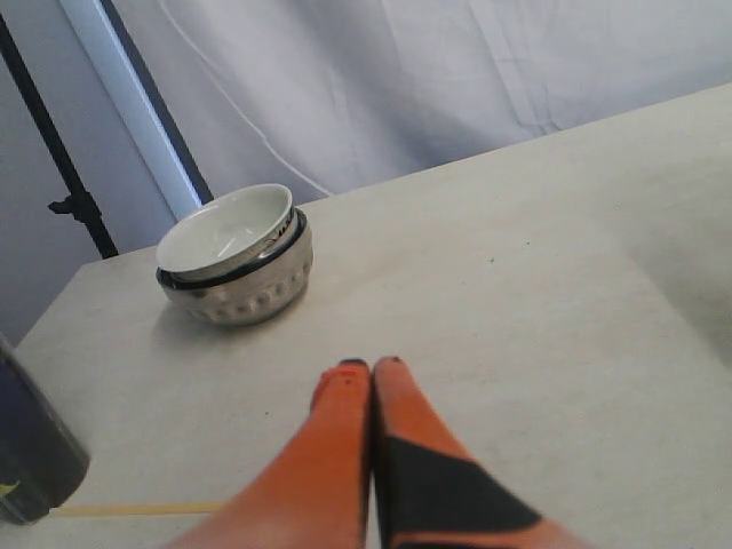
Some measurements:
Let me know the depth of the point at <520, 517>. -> 6.4 centimeters.
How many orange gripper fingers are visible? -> Two orange gripper fingers are visible.
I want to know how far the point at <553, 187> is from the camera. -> 57.2 centimeters.
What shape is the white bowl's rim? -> The rim is round.
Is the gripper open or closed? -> The gripper looks closed, with its fingers together.
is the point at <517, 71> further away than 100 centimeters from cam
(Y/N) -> N.
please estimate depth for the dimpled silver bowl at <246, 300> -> 46.2 centimeters.
